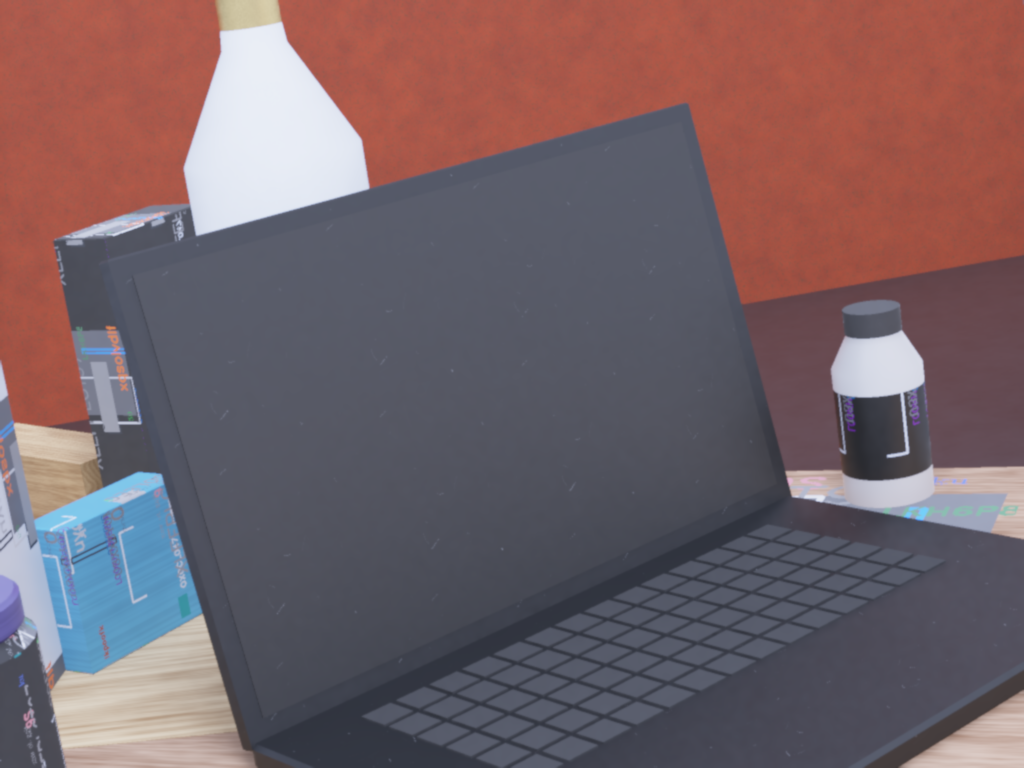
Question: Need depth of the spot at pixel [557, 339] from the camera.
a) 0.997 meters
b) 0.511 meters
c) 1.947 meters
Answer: a

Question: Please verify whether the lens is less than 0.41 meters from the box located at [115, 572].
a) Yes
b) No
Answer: b

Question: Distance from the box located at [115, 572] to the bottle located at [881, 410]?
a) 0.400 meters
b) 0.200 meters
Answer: a

